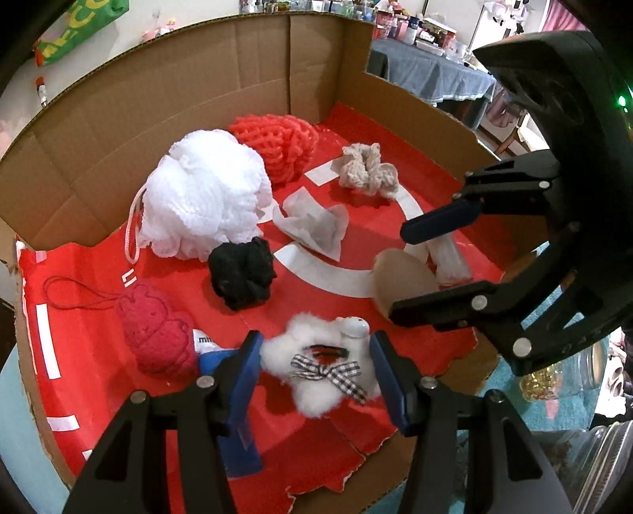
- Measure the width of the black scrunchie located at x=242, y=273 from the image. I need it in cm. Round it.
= 4
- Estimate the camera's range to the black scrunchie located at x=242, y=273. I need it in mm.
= 125
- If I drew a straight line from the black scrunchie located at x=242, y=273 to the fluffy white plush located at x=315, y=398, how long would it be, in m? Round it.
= 0.07
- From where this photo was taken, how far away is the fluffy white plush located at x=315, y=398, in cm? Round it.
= 10
